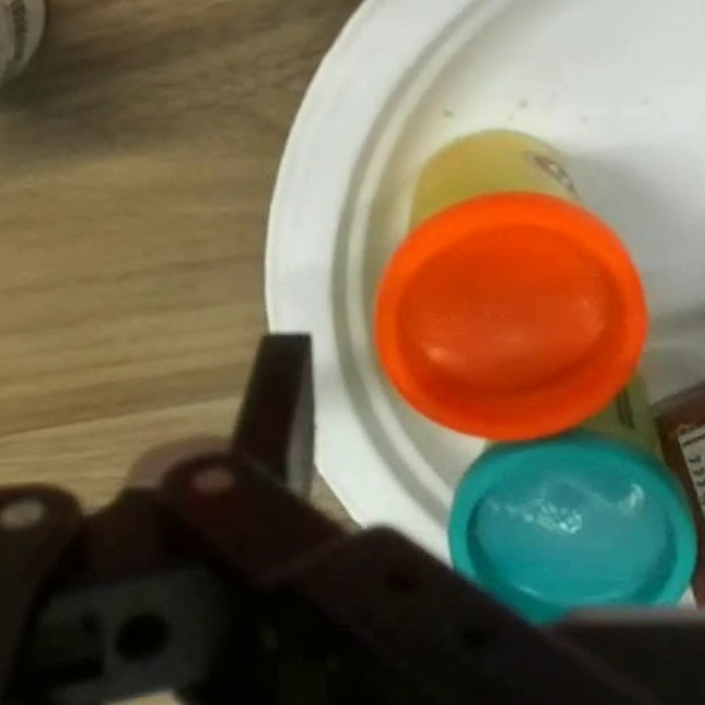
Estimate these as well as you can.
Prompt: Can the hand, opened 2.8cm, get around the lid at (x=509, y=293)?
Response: No

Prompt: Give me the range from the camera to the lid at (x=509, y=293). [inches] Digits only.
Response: 7.7

